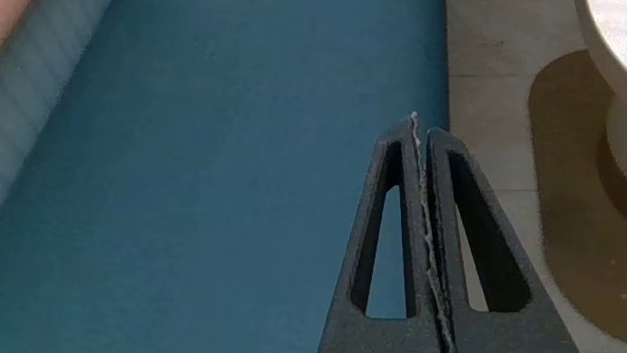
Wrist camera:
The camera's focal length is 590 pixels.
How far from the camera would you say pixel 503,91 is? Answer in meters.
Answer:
approximately 1.403 m
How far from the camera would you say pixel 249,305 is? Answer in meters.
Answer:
approximately 0.617 m
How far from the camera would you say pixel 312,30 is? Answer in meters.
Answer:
approximately 0.853 m
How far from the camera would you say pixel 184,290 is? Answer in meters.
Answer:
approximately 0.641 m
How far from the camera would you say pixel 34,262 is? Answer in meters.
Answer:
approximately 0.699 m
